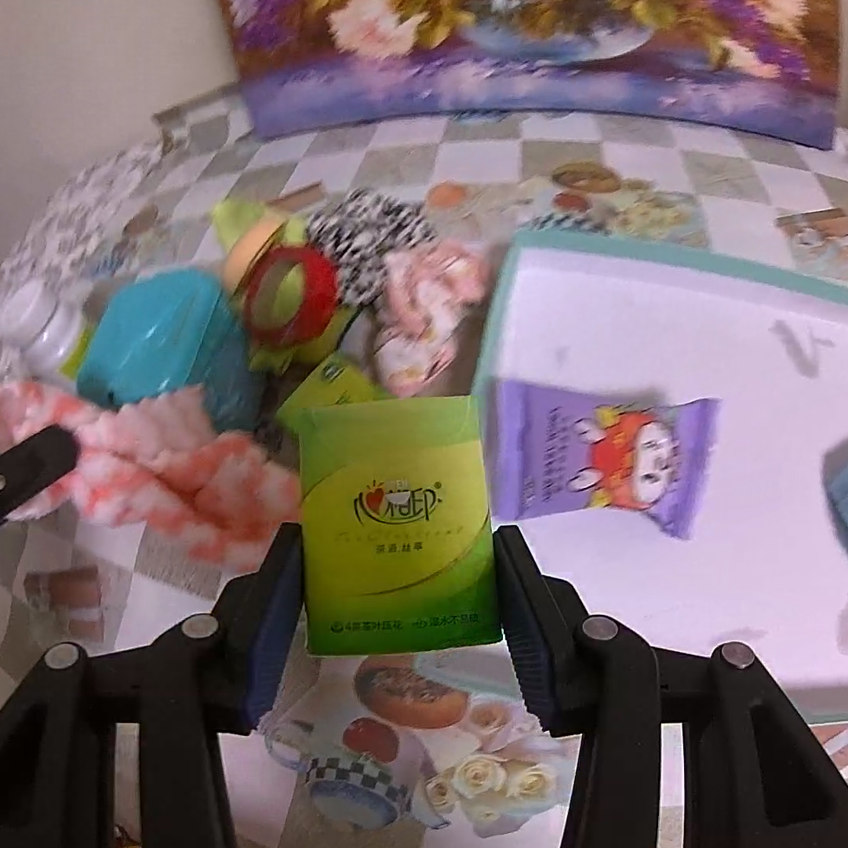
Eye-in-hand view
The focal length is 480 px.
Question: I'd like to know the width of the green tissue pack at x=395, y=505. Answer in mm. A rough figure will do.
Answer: roughly 43 mm

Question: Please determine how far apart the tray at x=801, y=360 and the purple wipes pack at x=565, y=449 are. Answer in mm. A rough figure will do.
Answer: That's roughly 168 mm.

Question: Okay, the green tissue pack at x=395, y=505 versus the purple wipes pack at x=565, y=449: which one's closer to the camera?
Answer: Going with the green tissue pack.

